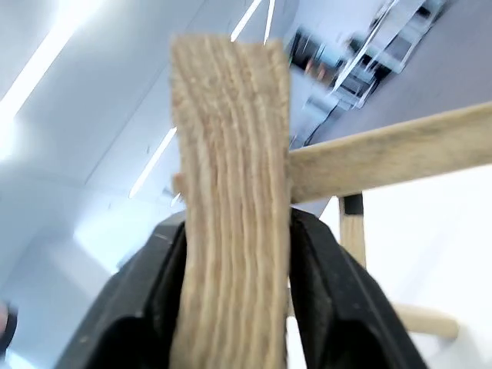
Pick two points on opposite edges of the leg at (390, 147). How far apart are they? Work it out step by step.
Actual size: about 2.2 cm
Endpoints: (386, 126), (398, 182)
Size in the image = sqrt((398 - 386)^2 + (182 - 126)^2) = 57 px
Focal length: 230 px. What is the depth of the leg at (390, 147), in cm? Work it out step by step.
Depth = focal length * actual size / size in the image = 230 * 2.2 / 57 = 8.9 cm
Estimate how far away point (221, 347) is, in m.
0.061
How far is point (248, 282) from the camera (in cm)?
6.5
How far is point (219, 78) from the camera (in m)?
0.077
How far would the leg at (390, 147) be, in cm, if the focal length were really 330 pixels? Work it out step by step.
Depth = focal length * actual size / size in the image = 330 * 2.2 / 57 = 12.7 cm
